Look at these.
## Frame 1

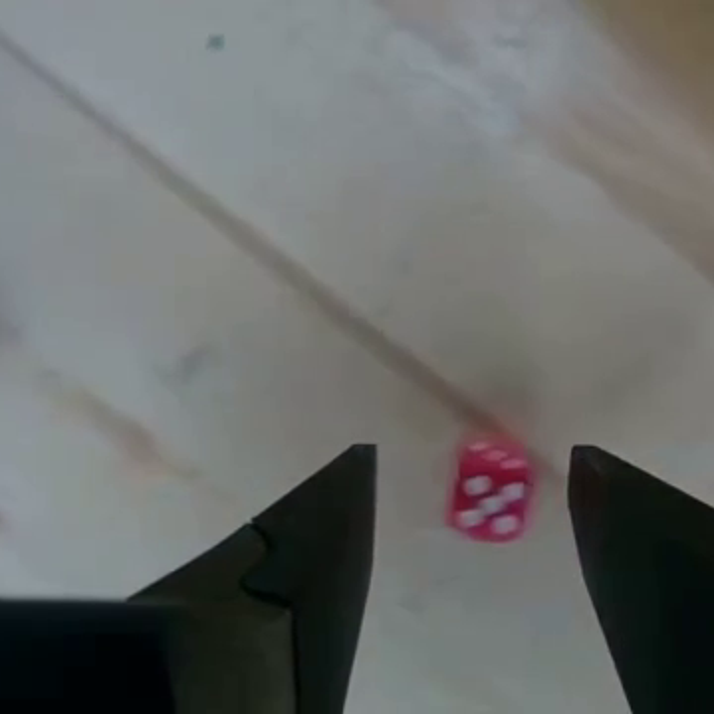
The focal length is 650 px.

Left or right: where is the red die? right
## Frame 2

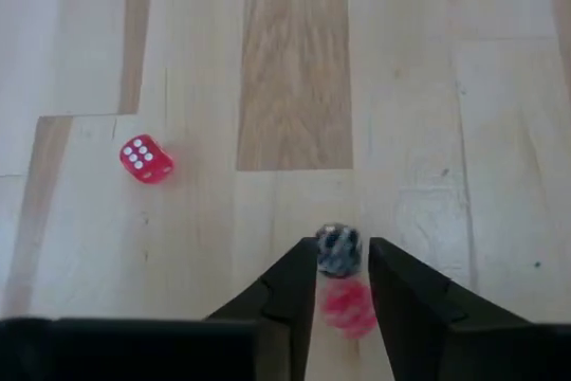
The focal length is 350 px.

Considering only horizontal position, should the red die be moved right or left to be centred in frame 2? right
